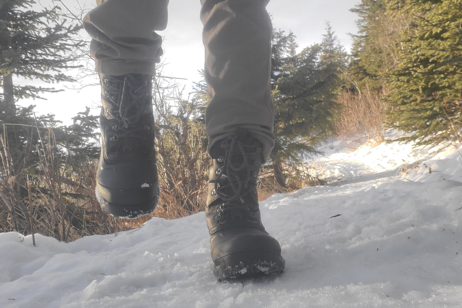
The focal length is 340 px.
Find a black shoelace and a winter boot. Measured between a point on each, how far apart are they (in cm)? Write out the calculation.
Black shoelace: pixel (233, 176), depth ≈ 59.4 cm
Winter boot: pixel (239, 212), depth ≈ 58.0 cm
Offset in the image plane ≈ 6.1 cm
Depth offset = 59.4 − 58.0 = 1.4 cm
Total distance = √(offset in the image plane² + depth offset²) = √(6.1² + 1.4²) = 6.3 cm
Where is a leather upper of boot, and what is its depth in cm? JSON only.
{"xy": [127, 140], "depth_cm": 70.0}
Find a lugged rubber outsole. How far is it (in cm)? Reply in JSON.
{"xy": [248, 265], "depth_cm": 49.2}
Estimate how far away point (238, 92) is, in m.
0.616
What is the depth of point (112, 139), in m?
0.700
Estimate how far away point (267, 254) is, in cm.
50.0
